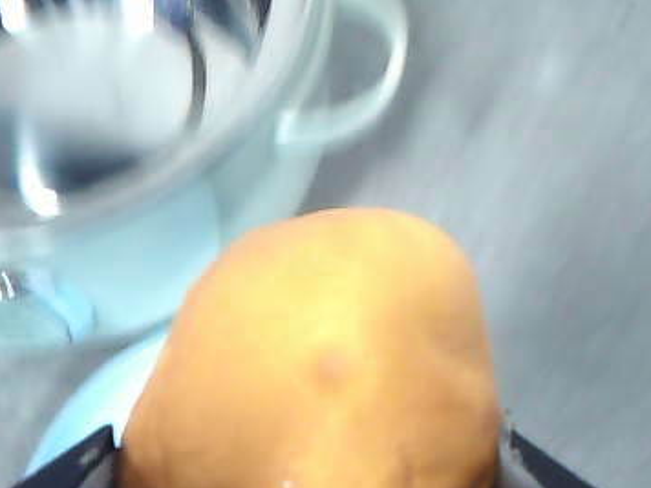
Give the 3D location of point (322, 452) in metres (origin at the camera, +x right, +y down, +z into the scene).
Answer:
(0.000, 0.025, 0.099)

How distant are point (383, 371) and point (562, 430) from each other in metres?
0.298

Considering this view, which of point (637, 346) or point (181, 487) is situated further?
point (637, 346)

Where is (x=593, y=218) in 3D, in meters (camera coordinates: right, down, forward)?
(0.133, -0.012, 0.415)

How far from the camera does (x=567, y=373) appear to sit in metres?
0.387

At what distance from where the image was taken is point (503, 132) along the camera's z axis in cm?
43.1

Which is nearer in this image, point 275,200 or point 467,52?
point 275,200

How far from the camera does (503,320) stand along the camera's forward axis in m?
0.396

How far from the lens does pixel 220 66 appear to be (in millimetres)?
395

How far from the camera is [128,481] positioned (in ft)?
0.371

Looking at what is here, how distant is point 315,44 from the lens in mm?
303

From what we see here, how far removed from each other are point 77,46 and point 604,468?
1.070 ft

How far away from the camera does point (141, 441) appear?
0.113 m

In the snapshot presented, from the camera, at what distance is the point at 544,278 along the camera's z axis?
0.404 m

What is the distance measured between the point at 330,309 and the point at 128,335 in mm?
265

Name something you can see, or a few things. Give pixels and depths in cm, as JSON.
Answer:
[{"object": "orange-brown potato", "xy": [319, 435], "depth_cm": 10.0}]

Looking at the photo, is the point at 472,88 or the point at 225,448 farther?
the point at 472,88

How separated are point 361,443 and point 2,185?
1.097ft
